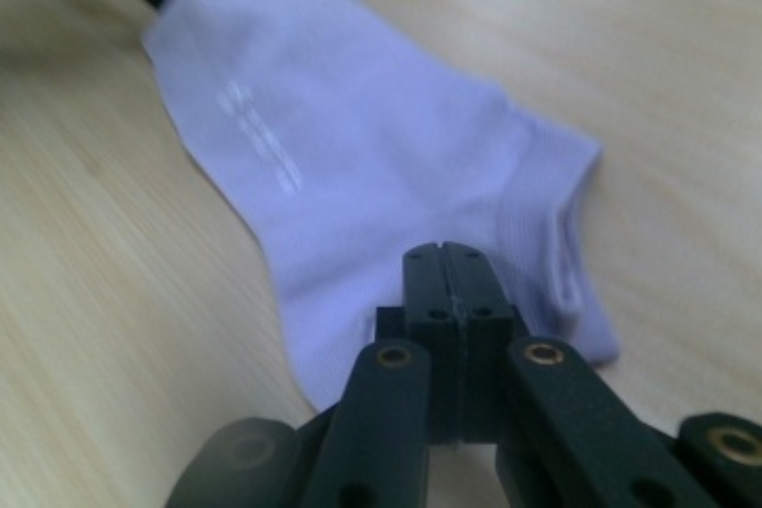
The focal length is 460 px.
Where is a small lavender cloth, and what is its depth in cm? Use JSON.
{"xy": [371, 153], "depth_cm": 12.8}
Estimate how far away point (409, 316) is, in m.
0.075
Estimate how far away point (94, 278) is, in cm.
13.3
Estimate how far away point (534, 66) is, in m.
0.159
